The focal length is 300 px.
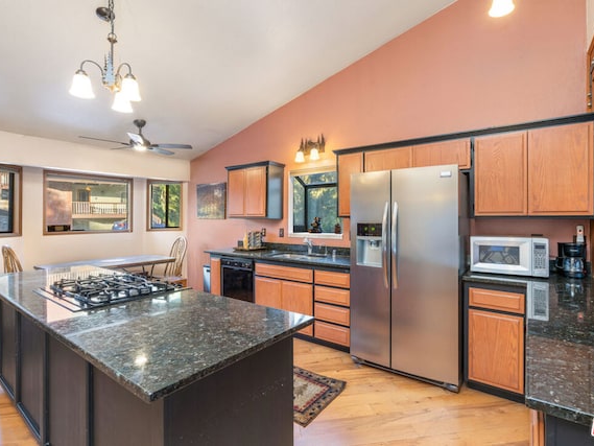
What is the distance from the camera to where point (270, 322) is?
4.61 ft

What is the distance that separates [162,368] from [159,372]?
26mm

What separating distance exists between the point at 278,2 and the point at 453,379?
3507 mm

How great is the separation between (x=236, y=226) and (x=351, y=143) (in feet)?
7.76

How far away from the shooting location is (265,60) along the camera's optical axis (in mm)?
3333

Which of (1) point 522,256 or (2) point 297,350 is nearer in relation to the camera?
(1) point 522,256

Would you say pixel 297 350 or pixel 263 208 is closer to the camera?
pixel 297 350

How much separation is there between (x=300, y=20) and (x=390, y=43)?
3.87 feet

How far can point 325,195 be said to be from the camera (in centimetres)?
408

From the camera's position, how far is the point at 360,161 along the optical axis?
10.7ft

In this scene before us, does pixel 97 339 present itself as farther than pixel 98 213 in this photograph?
No

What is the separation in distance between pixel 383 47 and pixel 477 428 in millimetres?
3735

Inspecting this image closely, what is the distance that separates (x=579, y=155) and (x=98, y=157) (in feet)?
18.7

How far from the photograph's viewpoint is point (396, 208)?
102 inches

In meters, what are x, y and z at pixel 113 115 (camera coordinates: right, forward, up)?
(-2.32, 3.87, 1.36)

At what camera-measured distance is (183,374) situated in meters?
0.93

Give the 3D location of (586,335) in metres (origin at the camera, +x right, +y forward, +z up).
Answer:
(1.07, 1.06, -0.41)

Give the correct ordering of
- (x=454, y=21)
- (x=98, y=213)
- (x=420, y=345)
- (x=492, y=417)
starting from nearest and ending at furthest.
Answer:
(x=492, y=417), (x=420, y=345), (x=454, y=21), (x=98, y=213)

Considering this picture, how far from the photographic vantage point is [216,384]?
111 cm

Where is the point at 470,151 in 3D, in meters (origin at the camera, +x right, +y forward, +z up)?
(1.54, 2.58, 0.63)

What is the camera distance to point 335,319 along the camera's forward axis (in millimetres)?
3136

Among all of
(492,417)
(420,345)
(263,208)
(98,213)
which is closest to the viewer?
(492,417)

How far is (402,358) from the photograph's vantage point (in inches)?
101
